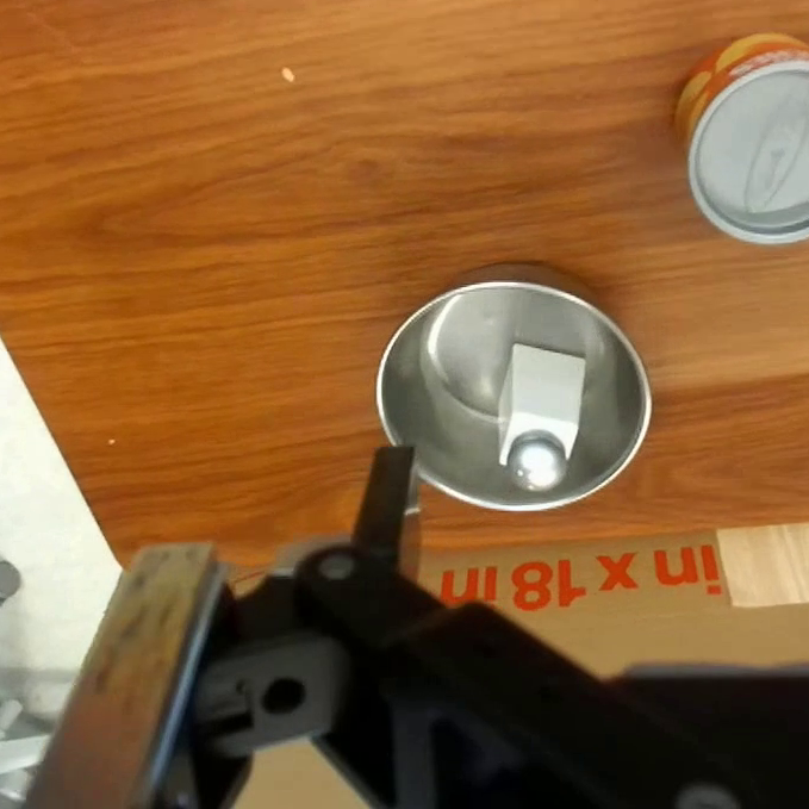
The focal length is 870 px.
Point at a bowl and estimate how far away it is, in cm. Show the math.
Location: (620, 411)
Opposite edges: (513, 281), (513, 510)
Size in pixels = 510 - 281 = 229 px
Physical size ~ 10.6 cm
Distance = focal length * physical size / size in pixels = 870 * 10.6 / 229 = 40.3 cm
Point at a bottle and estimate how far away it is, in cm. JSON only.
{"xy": [542, 396], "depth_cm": 38.4}
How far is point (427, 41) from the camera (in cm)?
34.8
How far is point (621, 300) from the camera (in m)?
0.401
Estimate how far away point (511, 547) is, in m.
0.489
